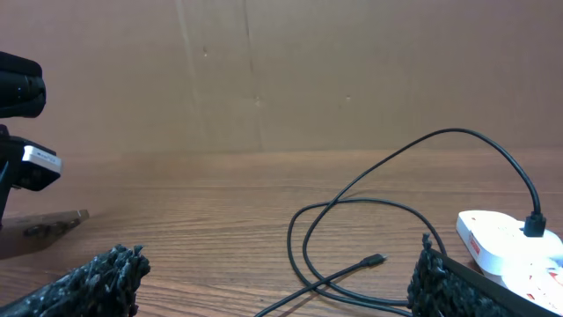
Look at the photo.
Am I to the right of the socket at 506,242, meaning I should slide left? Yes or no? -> No
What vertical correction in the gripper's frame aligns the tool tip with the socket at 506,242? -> Down: 11.3cm
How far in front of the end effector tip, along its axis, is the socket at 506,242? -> 13.9cm
